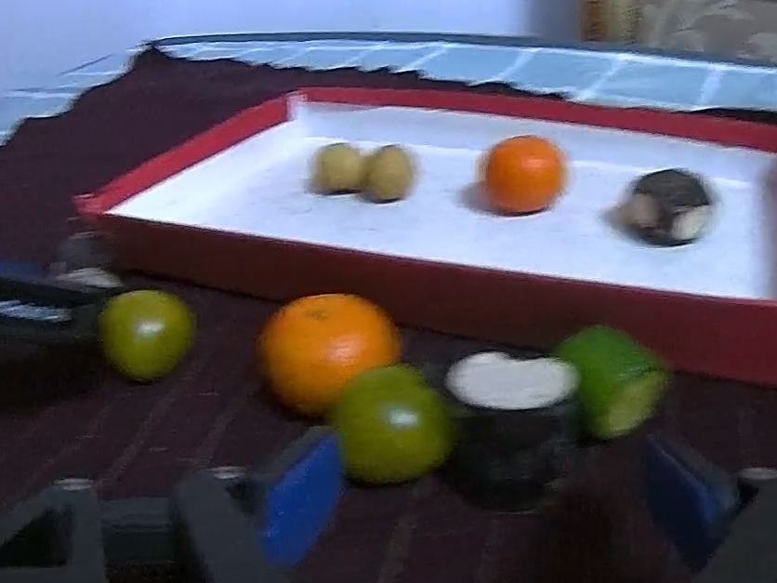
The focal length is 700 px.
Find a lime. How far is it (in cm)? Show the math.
Position in the image: (391, 421)
Endpoints: (371, 369), (410, 480)
Size in the image = √((410 - 371)² + (480 - 369)²) = 118 px
True size ≈ 3.3 cm
Depth = focal length · true size / size in the image = 700 · 3.3 / 118 = 19.6 cm
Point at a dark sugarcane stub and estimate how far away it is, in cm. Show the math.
Position in the image: (670, 207)
Endpoints: (629, 192), (710, 223)
Size in the image = √((710 - 629)² + (223 - 192)²) = 87 px
True size ≈ 3.9 cm
Depth = focal length · true size / size in the image = 700 · 3.9 / 87 = 31.4 cm
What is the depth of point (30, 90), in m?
0.743
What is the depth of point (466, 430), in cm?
17.7
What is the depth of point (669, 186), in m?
0.301
